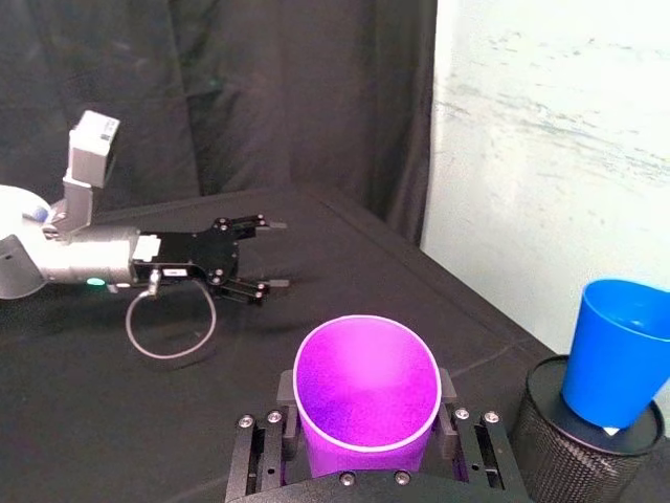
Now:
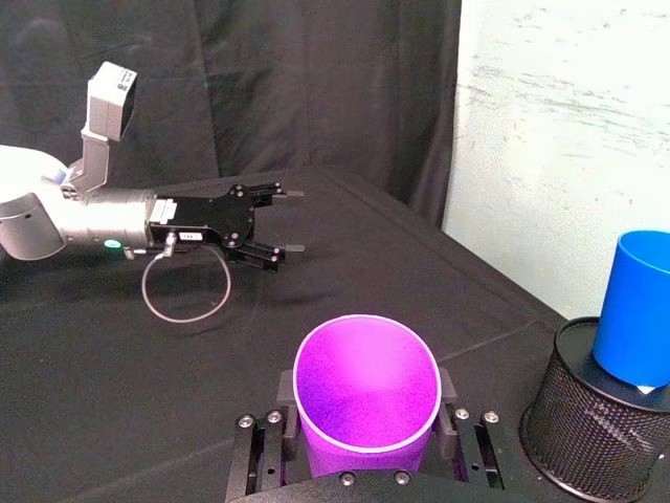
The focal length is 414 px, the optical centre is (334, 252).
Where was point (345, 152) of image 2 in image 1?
[327, 168]
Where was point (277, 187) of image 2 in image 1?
[260, 218]
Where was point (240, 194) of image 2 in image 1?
[223, 228]
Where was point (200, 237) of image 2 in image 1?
[184, 273]
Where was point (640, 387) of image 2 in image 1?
[605, 428]
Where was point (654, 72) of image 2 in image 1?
[620, 101]
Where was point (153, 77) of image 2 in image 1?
[133, 98]
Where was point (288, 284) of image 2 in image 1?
[271, 311]
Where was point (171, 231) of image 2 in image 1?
[155, 268]
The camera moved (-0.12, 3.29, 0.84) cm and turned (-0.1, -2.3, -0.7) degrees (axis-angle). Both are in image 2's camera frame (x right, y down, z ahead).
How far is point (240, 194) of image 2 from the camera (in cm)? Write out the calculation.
In image 1: (223, 228)
Lens distortion: small
With the camera's turn undone = (223, 228) rotated by (0.1, 2.3, 0.7) degrees = (241, 226)
Parallax in y = 226 − 194 = 32 px
Pixels from centre = 226 − 252 = -26 px
Depth = (focal length × move down − pixels from centre × move ahead) / parallax = (414 × 3.29 − (-26) × 0.84) / 32 = (1362.06 − (-21.84)) / 32 = 1383.9 / 32 = 43.2 cm
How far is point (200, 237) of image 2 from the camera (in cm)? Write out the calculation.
In image 1: (184, 273)
Lens distortion: small
With the camera's turn undone = (184, 273) rotated by (0.1, 2.3, 0.7) degrees = (202, 270)
Parallax in y = 270 − 237 = 33 px
Pixels from centre = 270 − 252 = 18 px
Depth = (focal length × move down − pixels from centre × move ahead) / parallax = (414 × 3.29 − 18 × 0.84) / 33 = (1362.06 − 15.12) / 33 = 1346.94 / 33 = 40.8 cm
